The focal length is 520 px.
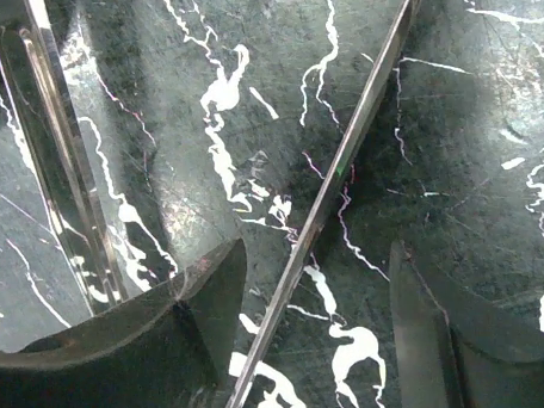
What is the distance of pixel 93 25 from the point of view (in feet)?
0.514

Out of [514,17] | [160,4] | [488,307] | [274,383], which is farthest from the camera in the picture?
[274,383]

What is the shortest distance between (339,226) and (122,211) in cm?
7.4

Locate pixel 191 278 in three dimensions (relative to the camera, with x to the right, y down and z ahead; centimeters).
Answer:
(-1.7, 1.6, 11.5)

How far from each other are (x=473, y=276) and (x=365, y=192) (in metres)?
0.045

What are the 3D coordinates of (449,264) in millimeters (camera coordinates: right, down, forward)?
(57, 19, 160)

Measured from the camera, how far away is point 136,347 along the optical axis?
0.255 ft

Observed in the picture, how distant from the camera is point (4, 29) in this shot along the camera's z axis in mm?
163

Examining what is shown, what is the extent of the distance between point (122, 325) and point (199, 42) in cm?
9.0

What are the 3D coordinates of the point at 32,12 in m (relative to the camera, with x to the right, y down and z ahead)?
(-0.070, -0.056, 0.160)

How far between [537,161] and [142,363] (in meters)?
0.118

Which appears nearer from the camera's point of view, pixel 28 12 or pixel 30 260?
pixel 28 12

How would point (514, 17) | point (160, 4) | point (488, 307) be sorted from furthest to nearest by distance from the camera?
point (160, 4), point (514, 17), point (488, 307)

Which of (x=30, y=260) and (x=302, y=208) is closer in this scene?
(x=302, y=208)

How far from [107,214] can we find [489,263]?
128 millimetres

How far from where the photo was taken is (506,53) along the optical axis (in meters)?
0.129

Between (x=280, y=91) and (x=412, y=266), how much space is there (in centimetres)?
6.6

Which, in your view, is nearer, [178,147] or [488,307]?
[488,307]

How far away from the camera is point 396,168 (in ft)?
0.496

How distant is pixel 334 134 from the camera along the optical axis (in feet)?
0.497

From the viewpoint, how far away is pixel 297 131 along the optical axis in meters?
0.154

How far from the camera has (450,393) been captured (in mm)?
69

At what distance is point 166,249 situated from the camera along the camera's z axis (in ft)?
0.610
